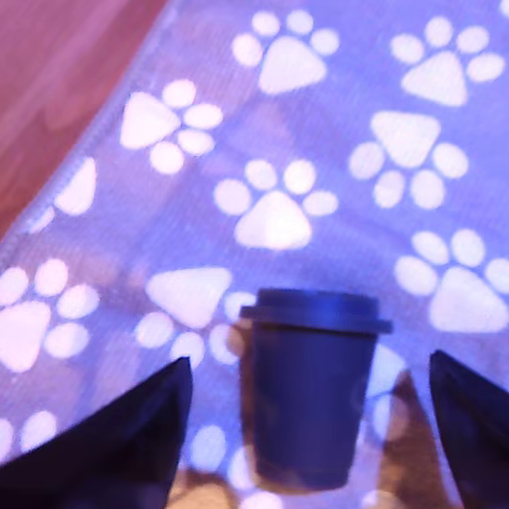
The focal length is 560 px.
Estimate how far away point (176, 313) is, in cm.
15.2
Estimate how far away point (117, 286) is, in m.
0.15
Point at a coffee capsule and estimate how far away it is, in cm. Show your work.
Position in the image: (312, 382)
Endpoints: (302, 491), (319, 291)
Span in the image = √((319 - 302)² + (491 - 291)²) = 201 px
Real span ≈ 4.3 cm
Distance = focal length × real span / span in the image = 560 × 4.3 / 201 = 12.0 cm
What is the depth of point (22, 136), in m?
0.18
